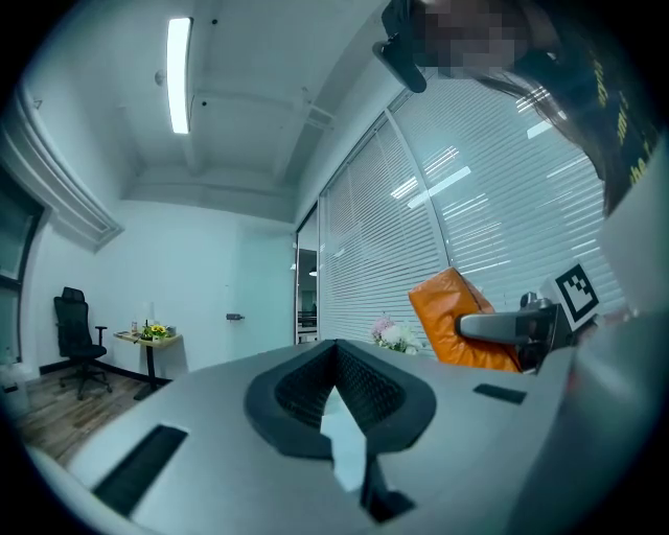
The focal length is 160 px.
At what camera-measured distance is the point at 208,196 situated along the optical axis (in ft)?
6.744

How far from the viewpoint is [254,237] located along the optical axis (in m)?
2.197

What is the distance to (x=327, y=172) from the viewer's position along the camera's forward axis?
62.06 inches

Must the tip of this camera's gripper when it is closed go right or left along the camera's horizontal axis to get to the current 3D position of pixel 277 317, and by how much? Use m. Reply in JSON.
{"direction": "left", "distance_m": 0.797}

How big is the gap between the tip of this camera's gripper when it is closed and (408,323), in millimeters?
624

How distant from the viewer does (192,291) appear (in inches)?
64.16

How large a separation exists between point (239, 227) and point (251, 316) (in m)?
1.310

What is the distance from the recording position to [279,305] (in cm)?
209.4

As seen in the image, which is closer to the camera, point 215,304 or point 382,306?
point 382,306

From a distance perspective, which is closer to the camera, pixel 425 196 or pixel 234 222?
pixel 425 196

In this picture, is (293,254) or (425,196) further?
(293,254)

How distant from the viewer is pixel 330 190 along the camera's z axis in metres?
1.555

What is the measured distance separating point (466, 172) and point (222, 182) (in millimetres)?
3211

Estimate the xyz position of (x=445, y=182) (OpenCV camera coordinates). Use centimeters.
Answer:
(44.8, -33.0, 51.8)

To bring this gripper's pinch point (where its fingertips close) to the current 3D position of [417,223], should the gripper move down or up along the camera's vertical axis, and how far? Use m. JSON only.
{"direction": "up", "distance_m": 0.234}

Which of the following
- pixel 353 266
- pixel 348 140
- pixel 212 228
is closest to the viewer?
pixel 353 266

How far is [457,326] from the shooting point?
133 millimetres

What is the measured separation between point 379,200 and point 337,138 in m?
1.219

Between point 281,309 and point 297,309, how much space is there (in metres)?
0.230

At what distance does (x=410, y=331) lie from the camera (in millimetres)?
441

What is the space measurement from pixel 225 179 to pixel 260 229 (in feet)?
4.063

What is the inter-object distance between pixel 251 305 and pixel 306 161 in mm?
2523

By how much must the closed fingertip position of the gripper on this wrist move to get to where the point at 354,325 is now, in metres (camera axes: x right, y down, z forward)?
(0.118, 0.336, 0.839)

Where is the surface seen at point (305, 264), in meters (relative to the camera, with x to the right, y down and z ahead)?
(-0.532, 0.020, 2.839)

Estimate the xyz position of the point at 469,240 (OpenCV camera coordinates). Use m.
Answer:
(0.458, -0.078, 0.437)

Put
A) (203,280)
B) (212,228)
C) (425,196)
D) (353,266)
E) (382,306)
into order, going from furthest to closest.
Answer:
(212,228) → (203,280) → (353,266) → (382,306) → (425,196)

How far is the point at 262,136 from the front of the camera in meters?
1.881
